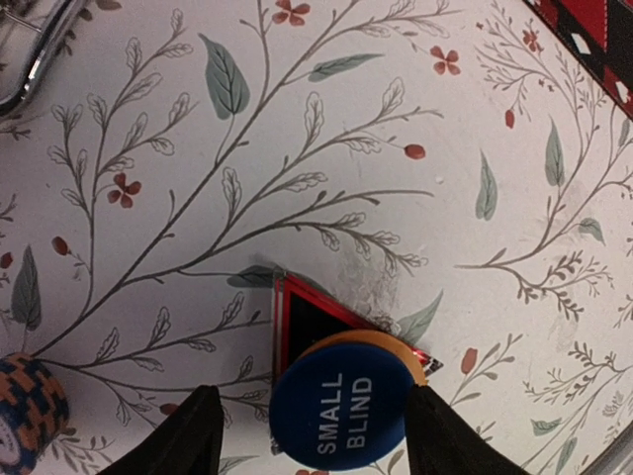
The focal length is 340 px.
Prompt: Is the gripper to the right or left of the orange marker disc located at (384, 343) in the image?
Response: Left

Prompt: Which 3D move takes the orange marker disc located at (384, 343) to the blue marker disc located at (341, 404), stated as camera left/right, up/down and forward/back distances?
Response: Left: 13 mm, down: 17 mm, back: 7 mm

